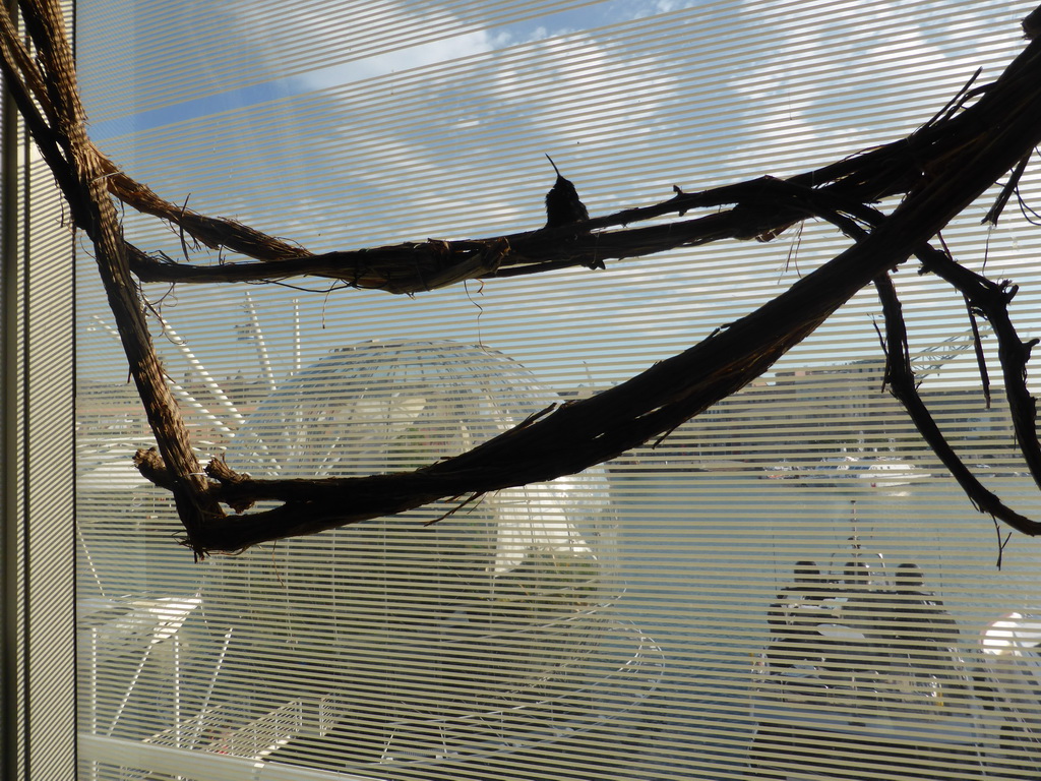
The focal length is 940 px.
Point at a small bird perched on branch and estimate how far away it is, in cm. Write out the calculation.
Location: (565, 206)
Edges: (546, 156), (593, 267)
Size in the image = sqrt((593 - 546)^2 + (267 - 156)^2) = 121 px
Real size: about 10.0 cm
Depth = focal length * real size / size in the image = 940 * 10.0 / 121 = 77.7 cm
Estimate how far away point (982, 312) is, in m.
0.707
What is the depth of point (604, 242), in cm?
72.5
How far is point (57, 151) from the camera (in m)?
0.900
